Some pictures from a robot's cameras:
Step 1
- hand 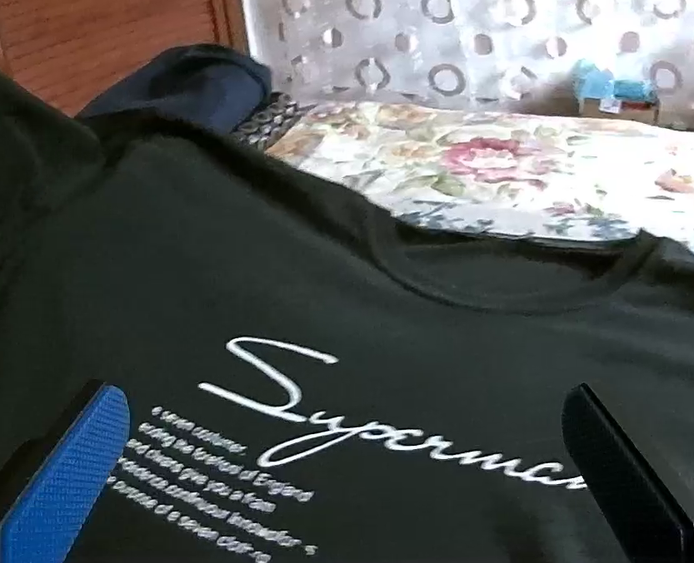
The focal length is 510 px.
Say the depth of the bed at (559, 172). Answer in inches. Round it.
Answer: The bed at (559, 172) sits 39 in from the camera.
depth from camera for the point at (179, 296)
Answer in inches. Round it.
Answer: The distance between the lens and the point at (179, 296) is 12 in.
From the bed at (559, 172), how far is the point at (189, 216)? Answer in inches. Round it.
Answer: Between the bed at (559, 172) and the point at (189, 216), the distance is 33 in.
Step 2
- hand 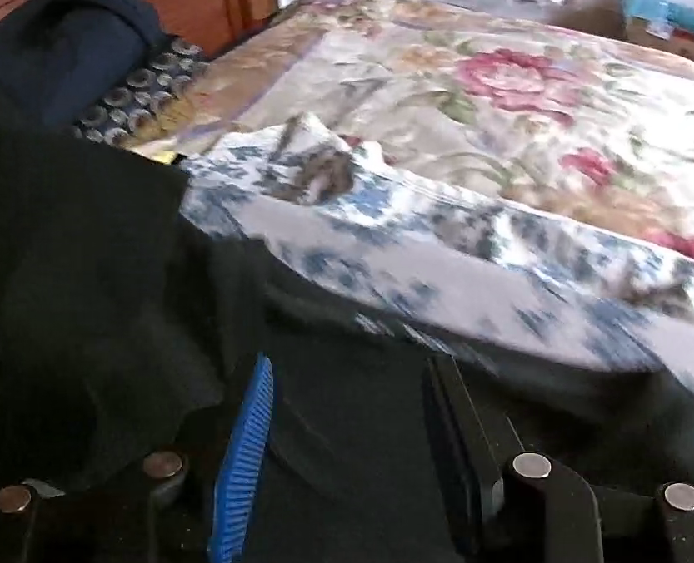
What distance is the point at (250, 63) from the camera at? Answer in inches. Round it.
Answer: The point at (250, 63) lies at roughly 36 in from the camera.
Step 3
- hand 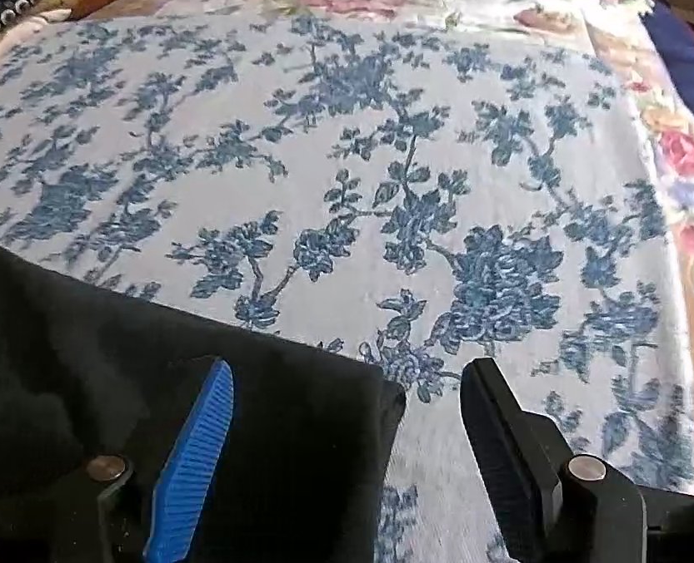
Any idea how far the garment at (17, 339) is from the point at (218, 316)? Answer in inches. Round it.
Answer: The distance separating the garment at (17, 339) and the point at (218, 316) is roughly 4 in.
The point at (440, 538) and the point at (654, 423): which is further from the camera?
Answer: Checking the point at (440, 538) against the point at (654, 423), the farther from the camera turns out to be the point at (654, 423).
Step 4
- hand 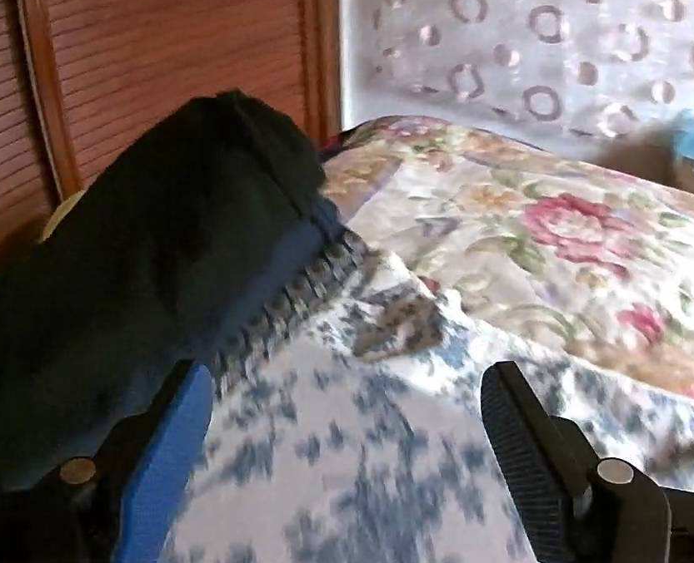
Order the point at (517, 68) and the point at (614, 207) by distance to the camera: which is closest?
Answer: Weighing the point at (517, 68) against the point at (614, 207) for camera distance, the nearer is the point at (614, 207).
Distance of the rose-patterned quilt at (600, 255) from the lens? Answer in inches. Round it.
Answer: The z-distance from the camera to the rose-patterned quilt at (600, 255) is 37 in.
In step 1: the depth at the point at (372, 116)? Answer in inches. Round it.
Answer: The camera's distance to the point at (372, 116) comes out to 53 in.
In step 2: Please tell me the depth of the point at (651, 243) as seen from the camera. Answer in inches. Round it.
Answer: The point at (651, 243) has a depth from the camera of 21 in.
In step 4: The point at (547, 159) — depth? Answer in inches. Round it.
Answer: The scene depth at the point at (547, 159) is 49 in.
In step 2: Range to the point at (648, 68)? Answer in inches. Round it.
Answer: The point at (648, 68) appears at a camera distance of 35 in.
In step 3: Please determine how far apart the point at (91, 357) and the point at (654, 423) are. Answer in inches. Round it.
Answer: The direct distance between the point at (91, 357) and the point at (654, 423) works out to 9 in.
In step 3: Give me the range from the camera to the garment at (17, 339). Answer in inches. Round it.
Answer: Relative to the camera, the garment at (17, 339) sits at a depth of 7 in.
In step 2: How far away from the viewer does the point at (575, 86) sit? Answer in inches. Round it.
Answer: The camera sees the point at (575, 86) at a depth of 32 in.
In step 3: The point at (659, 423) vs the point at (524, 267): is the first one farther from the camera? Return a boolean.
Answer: False
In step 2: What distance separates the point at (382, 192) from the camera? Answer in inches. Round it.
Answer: The point at (382, 192) lies at roughly 24 in from the camera.
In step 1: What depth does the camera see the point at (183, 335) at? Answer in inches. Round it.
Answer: The range from the camera to the point at (183, 335) is 11 in.
